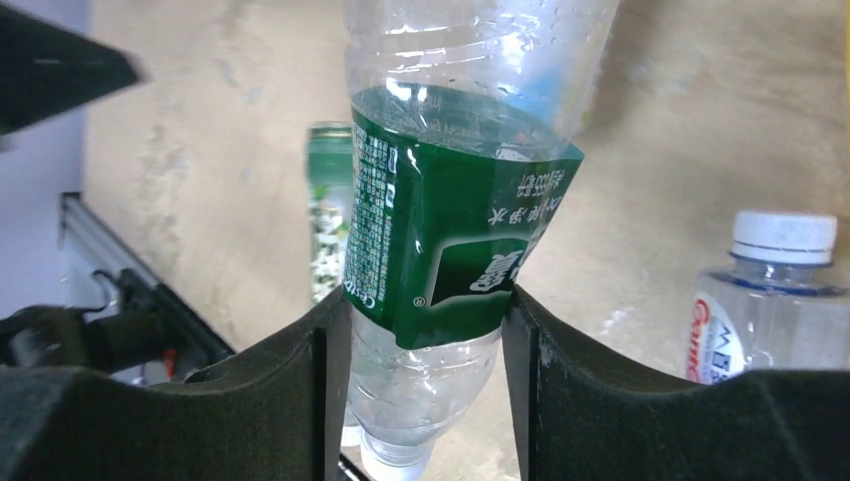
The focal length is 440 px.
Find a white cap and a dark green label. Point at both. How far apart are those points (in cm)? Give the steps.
White cap: at (783, 237), depth ≈ 16.1 cm
Dark green label: at (455, 209), depth ≈ 9.6 cm
Difference in the image plane ≈ 12.7 cm
Depth difference = 16.1 - 9.6 = 6.5 cm
Distance = √(difference in the image plane² + depth difference²) = √(12.7² + 6.5²) = 14.3 cm
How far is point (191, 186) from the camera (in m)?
0.447
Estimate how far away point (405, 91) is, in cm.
9.9
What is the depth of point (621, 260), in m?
0.232
